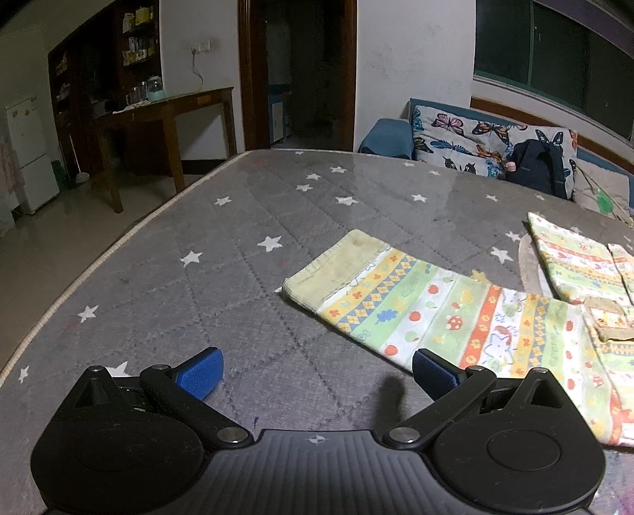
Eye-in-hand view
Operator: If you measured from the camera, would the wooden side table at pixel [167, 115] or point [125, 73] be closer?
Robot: That would be the wooden side table at pixel [167, 115].
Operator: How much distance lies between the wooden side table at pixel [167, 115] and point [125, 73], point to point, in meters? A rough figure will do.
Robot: Estimated: 1.73 meters.
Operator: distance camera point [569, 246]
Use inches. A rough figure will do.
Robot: Approximately 11 inches.
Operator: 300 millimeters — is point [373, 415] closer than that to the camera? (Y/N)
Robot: Y.
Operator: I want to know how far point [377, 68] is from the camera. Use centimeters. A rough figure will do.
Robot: Looks like 155 centimeters.
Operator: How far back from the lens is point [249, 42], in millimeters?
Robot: Depth: 1610 millimeters.
